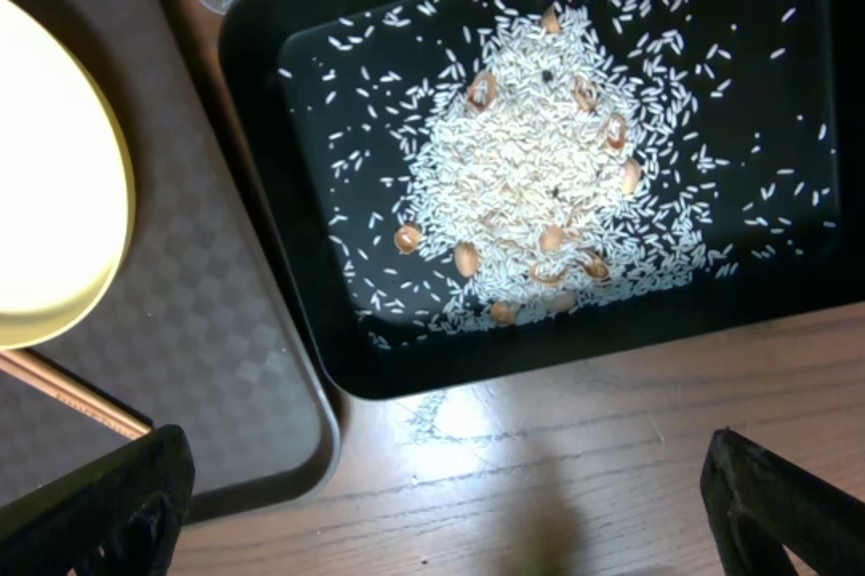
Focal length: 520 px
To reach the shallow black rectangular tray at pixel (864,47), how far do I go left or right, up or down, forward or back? Right 17.9 cm / up 7.3 cm / forward 17.0 cm
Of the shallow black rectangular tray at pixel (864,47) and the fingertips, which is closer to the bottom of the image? The fingertips
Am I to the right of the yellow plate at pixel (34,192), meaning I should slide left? Yes
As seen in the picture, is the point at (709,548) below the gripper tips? Yes
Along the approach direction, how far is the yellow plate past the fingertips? 19.6 cm
